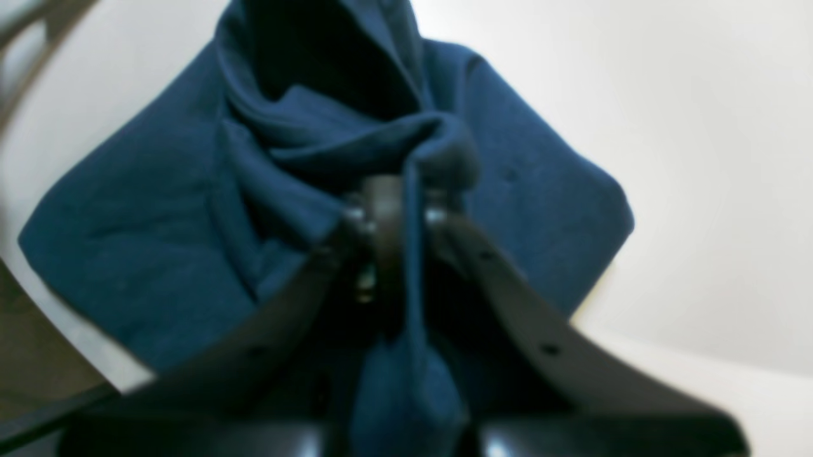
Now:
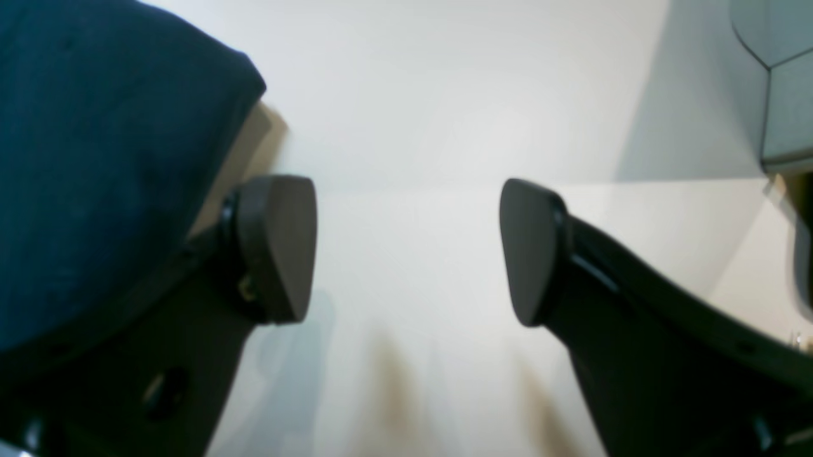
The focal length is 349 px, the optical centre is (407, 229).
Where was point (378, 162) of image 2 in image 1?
[691, 321]
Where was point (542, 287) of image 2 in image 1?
on the gripper
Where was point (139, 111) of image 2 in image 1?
[556, 253]
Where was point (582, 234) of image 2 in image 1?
on the gripper
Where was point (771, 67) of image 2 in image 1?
out of view
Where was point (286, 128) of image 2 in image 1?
[613, 263]
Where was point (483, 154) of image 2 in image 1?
[797, 339]
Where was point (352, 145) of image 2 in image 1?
[670, 295]
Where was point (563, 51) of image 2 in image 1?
out of view
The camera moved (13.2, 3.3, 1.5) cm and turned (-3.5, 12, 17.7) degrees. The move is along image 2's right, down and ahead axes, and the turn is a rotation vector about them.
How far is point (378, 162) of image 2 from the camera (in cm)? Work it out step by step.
Same point in image 1: (691, 321)
Lens distortion: small
Without the rotation = (691, 321) rotated by (3.5, -12, -17.7) degrees = (594, 221)
Shift in x = 594 − 378 = 216 px
Pixels from centre = 594 − 407 = 187 px
Depth = (focal length × move right − pixels from centre × move ahead) ÷ shift = (349 × 13.2 − 187 × 1.5) ÷ 216 = (4606.8 − 280.5) ÷ 216 = 4326.3 ÷ 216 = 20.0 cm
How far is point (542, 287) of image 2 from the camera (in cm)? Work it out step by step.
Same point in image 1: it moves with the camera, so can't triangulate
Estimated depth ≈ 7.9 cm
